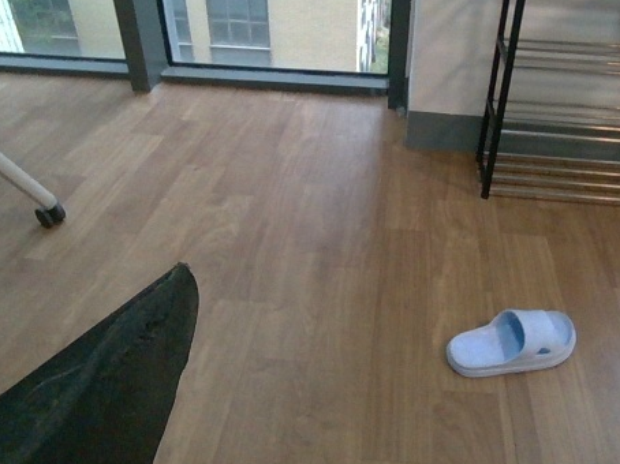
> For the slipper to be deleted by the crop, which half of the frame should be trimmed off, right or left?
Right.
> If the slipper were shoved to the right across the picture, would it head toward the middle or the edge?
The edge.
